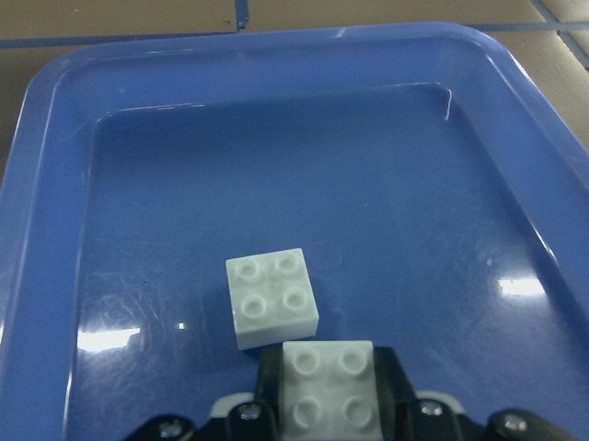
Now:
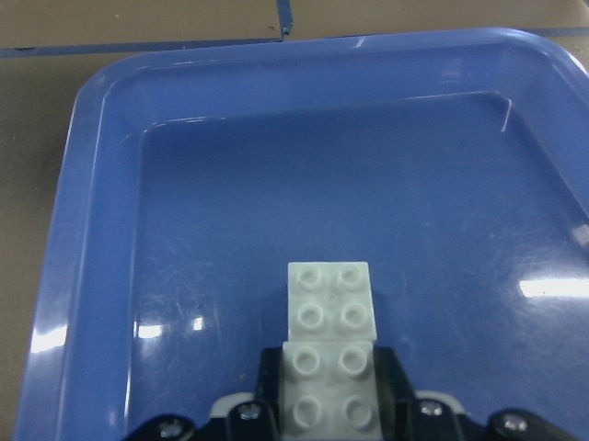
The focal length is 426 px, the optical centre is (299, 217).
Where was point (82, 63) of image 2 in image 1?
[40, 56]
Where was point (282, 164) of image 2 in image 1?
[230, 151]
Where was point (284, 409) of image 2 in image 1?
on the gripper
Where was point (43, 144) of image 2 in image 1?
out of view
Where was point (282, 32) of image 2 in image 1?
[238, 26]
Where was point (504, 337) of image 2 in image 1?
[430, 307]
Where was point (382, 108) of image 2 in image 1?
[330, 99]
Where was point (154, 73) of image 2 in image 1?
[105, 63]
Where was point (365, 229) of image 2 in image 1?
[307, 210]
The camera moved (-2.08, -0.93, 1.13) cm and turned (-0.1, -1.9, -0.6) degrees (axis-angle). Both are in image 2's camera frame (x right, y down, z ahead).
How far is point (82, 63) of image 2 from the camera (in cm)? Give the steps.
Match in image 1: (40, 56)
Lens distortion: small
Corrected for the turn = (40, 56) rotated by (0.1, 1.9, 0.6) degrees = (60, 56)
Disparity in x = 60 − 82 = -22 px
Pixels from centre = 60 − 299 = -239 px
Depth = (focal length × move right − pixels from centre × move ahead) / disparity = (426 × (-2.08) − (-239) × 1.13) / (-22) = (-886.08 − (-270.07)) / (-22) = -616.01 / (-22) = 28.0 cm
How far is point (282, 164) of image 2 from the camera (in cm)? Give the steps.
Match in image 1: (230, 151)
Lens distortion: small
Corrected for the turn = (230, 151) rotated by (0.1, 1.9, 0.6) degrees = (245, 150)
Disparity in x = 245 − 282 = -37 px
Pixels from centre = 245 − 299 = -54 px
Depth = (focal length × move right − pixels from centre × move ahead) / disparity = (426 × (-2.08) − (-54) × 1.13) / (-37) = (-886.08 − (-61.02)) / (-37) = -825.06 / (-37) = 22.3 cm
